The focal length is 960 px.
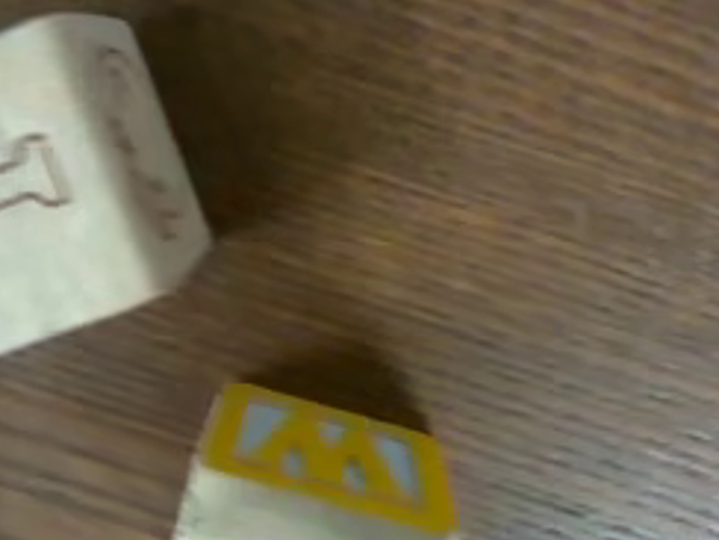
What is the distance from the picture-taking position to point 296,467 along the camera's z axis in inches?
4.26

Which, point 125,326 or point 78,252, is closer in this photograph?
point 78,252

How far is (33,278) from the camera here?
96mm

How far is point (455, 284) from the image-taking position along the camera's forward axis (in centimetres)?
12.8

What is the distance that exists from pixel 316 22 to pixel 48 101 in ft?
0.133

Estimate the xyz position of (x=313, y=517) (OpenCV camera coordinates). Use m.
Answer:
(-0.005, 0.027, 0.102)

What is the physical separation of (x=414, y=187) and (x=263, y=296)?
0.96 inches

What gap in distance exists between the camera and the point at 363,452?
117 millimetres

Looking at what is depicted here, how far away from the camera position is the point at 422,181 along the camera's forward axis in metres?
0.125

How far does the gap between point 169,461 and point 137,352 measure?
1.7 cm

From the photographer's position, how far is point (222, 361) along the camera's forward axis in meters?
0.130

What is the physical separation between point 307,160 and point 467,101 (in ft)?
0.070

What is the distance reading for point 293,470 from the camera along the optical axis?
0.351 ft

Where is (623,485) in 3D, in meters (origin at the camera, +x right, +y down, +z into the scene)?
(0.036, 0.029, 0.134)

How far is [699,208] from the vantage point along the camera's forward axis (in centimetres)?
12.6

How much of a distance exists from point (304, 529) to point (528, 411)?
0.138 ft

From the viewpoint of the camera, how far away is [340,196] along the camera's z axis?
125 millimetres

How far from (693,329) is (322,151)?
5.4cm

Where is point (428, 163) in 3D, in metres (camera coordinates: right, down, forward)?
(0.008, -0.013, 0.125)

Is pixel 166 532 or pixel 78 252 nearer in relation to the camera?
pixel 78 252

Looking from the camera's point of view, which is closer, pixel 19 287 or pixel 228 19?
pixel 19 287
